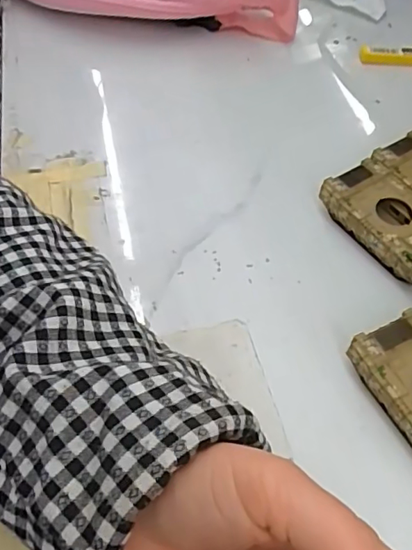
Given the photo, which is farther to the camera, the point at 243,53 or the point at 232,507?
the point at 243,53

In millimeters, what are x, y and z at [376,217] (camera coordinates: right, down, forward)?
(112, -37, 342)

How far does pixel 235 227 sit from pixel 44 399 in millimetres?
211

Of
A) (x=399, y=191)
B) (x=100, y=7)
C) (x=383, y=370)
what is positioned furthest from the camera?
(x=100, y=7)

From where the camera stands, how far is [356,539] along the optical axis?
14.7cm

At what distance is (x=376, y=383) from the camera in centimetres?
27.4

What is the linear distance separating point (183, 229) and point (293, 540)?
24.2cm

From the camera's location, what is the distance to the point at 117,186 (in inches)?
15.21

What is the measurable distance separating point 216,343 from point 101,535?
15.9 centimetres

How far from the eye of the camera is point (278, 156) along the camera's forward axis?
419 millimetres

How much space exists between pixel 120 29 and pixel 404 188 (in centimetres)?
30.4

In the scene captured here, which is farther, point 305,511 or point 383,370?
point 383,370

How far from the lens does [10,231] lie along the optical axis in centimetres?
27.1

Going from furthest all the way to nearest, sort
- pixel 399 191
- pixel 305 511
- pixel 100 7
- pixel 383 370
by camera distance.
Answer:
pixel 100 7 → pixel 399 191 → pixel 383 370 → pixel 305 511

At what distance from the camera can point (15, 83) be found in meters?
0.495

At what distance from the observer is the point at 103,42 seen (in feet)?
1.641

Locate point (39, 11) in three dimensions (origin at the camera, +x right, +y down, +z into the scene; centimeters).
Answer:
(-15.5, -24.6, 50.8)

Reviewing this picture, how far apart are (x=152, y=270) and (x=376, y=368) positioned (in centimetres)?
15.1

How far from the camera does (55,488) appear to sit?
6.78 inches

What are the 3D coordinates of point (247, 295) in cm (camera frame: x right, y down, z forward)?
(2.7, 1.3, 33.2)

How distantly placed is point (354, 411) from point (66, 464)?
16.9cm

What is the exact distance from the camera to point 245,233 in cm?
36.2

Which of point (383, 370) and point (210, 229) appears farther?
point (210, 229)
